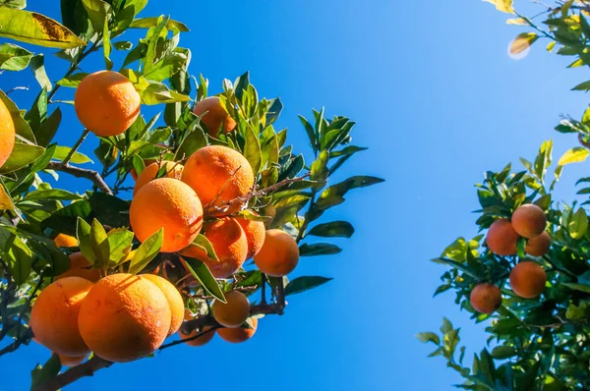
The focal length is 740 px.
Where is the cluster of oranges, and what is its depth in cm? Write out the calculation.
Location: (180, 218)
Edge pixels: (109, 360), (218, 100)
Size in pixels = √((218 − 109)² + (360 − 100)²) = 282 px
Real size ≈ 24.7 cm
Depth = focal length × real size / size in pixels = 740 × 24.7 / 282 = 64.8 cm
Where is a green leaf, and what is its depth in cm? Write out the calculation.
Location: (155, 22)
Edge pixels: (132, 23), (188, 27)
Size in pixels = √((188 − 132)² + (27 − 23)²) = 56 px
Real size ≈ 6.4 cm
Depth = focal length × real size / size in pixels = 740 × 6.4 / 56 = 84.6 cm
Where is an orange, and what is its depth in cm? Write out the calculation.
Location: (124, 317)
Edge pixels: (81, 334), (167, 302)
Size in pixels = √((167 − 81)² + (334 − 302)²) = 92 px
Real size ≈ 7.5 cm
Depth = focal length × real size / size in pixels = 740 × 7.5 / 92 = 60.3 cm
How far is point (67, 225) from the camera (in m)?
0.705
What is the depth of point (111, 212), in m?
0.710
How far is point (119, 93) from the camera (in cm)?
69.1
